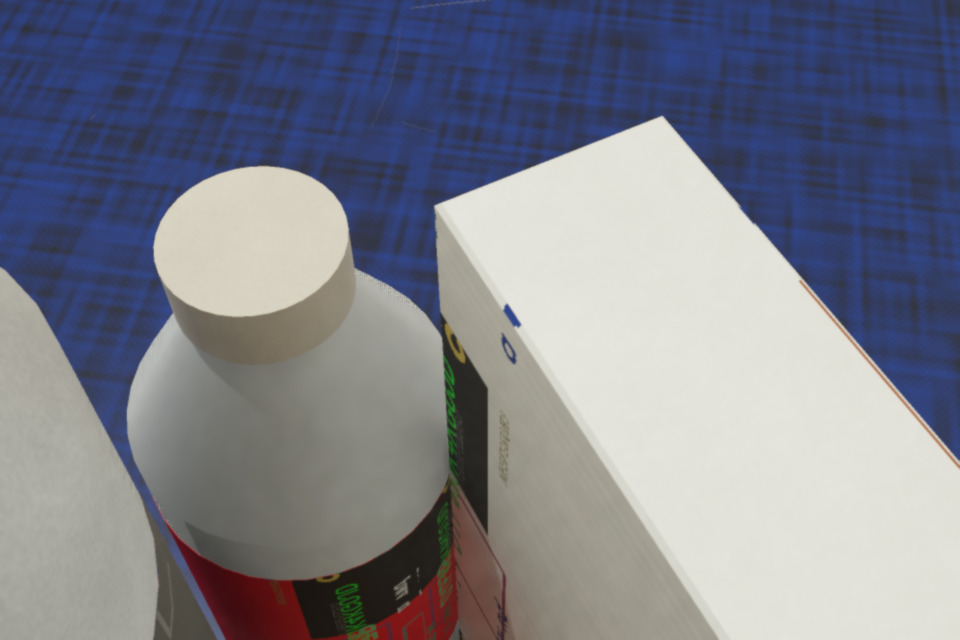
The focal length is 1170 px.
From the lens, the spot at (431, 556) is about 24 centimeters away.
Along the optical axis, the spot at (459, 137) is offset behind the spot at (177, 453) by 20 centimeters.
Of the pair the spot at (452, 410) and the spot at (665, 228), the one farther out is the spot at (452, 410).
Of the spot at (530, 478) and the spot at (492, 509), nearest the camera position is the spot at (530, 478).
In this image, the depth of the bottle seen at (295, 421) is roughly 19 centimeters.
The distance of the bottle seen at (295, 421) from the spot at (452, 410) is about 3 centimeters.
